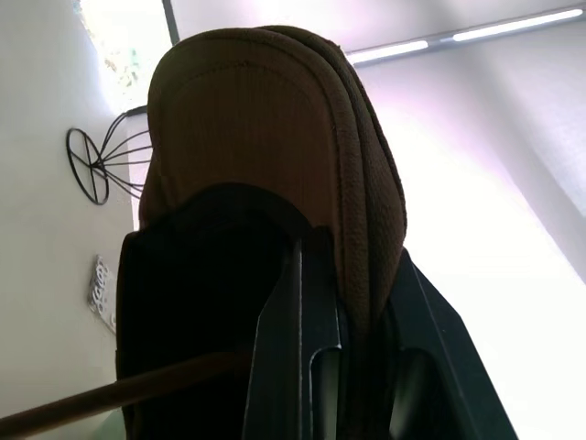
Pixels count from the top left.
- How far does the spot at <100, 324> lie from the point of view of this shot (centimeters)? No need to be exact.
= 54
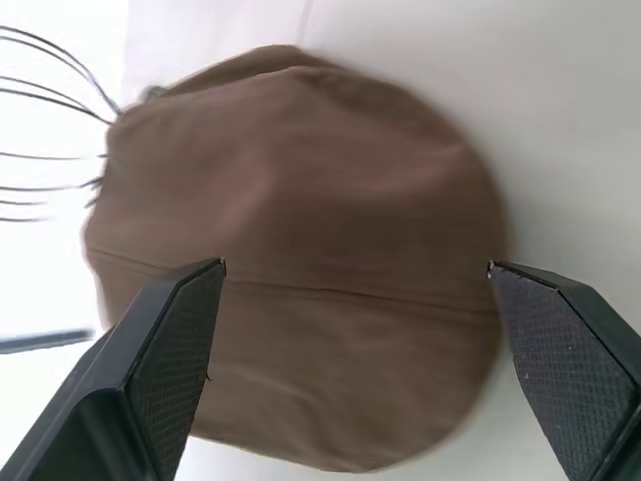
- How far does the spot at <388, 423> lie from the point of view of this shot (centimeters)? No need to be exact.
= 14
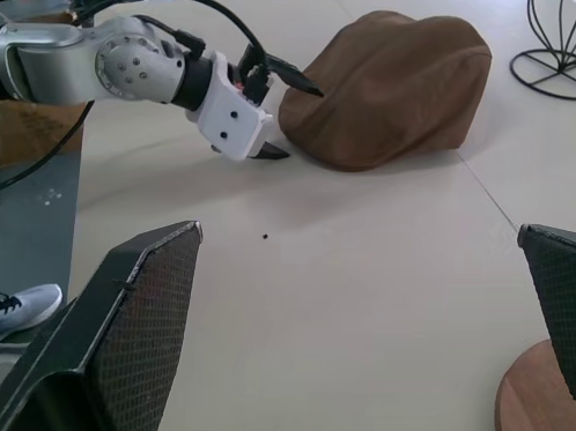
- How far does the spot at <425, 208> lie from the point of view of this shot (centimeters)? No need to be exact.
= 44
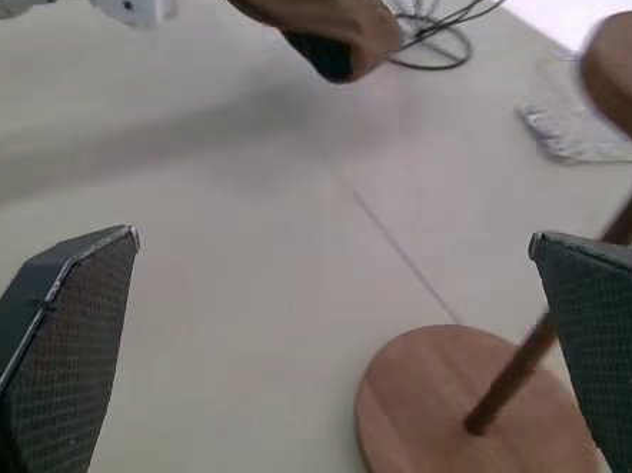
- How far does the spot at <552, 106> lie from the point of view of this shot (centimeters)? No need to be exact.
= 63
